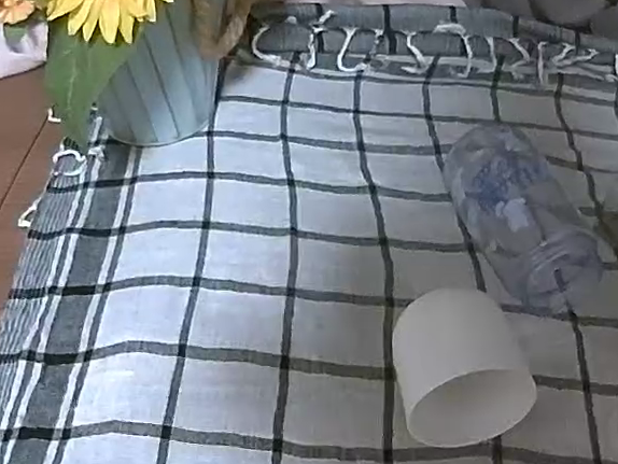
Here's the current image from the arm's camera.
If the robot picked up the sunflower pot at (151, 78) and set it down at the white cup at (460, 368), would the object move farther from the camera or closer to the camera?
Closer.
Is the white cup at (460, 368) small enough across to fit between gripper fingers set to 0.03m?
No.
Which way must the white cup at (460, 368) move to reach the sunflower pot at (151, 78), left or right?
Left.
